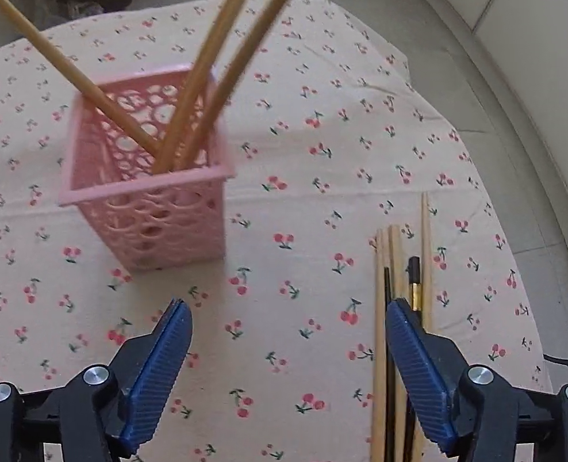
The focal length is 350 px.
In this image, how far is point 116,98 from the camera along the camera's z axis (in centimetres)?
16.7

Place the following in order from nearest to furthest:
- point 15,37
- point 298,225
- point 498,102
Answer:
point 298,225, point 15,37, point 498,102

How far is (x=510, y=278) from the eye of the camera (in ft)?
0.838

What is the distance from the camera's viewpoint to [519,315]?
0.242 meters

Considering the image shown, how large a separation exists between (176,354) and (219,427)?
0.120 m

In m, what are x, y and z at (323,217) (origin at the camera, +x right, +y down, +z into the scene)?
(0.028, -0.009, 0.254)

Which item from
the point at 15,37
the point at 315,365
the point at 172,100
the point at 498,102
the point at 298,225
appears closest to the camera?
the point at 172,100

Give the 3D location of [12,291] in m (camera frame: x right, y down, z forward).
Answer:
(-0.193, 0.045, 0.195)

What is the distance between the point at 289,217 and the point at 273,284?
1.99 inches

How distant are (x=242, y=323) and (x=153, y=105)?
5.50 inches

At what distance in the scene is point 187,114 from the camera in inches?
6.42

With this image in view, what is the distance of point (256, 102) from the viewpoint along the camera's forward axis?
281mm

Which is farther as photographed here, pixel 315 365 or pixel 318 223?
pixel 318 223

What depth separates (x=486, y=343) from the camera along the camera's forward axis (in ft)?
0.753

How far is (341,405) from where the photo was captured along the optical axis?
20.2cm

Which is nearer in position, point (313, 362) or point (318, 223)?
point (313, 362)

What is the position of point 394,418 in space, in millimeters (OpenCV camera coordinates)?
(70, 122, 199)

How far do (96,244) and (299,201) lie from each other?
0.488 ft

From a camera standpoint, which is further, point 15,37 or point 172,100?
point 15,37

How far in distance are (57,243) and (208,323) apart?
0.124 m

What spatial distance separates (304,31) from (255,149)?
171 millimetres

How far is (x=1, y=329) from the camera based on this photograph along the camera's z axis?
18.2cm

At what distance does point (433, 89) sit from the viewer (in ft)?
2.416
